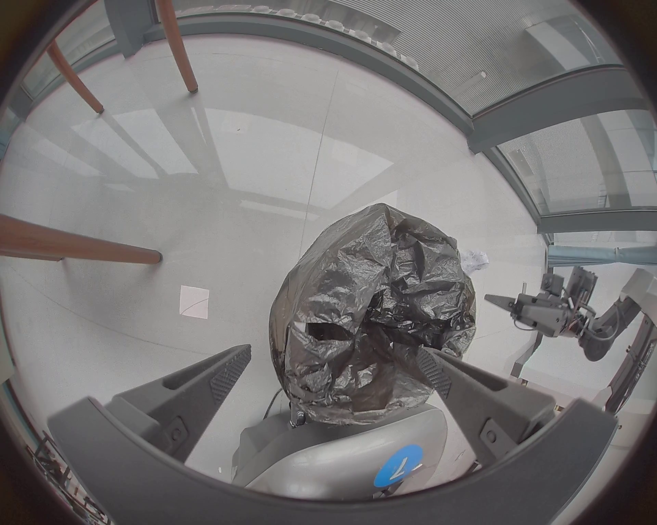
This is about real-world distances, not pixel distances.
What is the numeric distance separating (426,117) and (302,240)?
63.4cm

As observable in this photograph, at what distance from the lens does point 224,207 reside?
0.996ft

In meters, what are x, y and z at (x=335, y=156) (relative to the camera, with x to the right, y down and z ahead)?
(0.015, -0.240, 0.369)

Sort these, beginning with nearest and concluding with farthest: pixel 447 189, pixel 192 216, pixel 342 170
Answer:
1. pixel 192 216
2. pixel 342 170
3. pixel 447 189

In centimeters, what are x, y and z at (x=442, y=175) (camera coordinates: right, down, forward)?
(37.8, -28.7, 49.2)

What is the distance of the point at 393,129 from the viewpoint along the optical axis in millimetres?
423

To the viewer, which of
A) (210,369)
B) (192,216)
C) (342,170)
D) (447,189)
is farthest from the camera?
(447,189)

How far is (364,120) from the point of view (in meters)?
0.39

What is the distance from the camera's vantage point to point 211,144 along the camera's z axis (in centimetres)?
28.0

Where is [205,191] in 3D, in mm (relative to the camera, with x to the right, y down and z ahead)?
(-241, -137, 288)

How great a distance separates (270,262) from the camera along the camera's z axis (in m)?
0.34

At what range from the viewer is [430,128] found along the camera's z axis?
0.48 meters

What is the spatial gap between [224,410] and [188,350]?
0.580ft

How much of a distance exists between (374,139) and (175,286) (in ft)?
1.88

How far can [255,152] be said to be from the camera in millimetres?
313

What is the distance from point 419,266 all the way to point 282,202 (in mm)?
277

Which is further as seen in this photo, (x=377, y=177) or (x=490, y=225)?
(x=490, y=225)

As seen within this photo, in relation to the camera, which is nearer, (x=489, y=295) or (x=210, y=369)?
(x=210, y=369)

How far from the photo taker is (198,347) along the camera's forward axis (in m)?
0.30

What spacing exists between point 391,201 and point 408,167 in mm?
128

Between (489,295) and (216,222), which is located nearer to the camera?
(216,222)

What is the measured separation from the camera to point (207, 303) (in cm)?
30.3

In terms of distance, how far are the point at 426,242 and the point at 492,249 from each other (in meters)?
0.75
